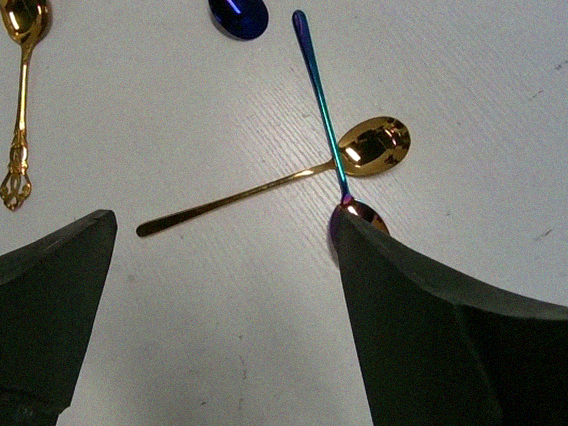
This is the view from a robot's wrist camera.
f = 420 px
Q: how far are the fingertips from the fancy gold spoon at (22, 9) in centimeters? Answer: 30.0
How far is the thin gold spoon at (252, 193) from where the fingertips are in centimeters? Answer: 16.4
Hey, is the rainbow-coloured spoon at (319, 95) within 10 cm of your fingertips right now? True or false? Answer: false
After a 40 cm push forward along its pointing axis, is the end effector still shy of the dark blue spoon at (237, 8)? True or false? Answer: false
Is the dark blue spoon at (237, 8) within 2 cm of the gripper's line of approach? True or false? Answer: false
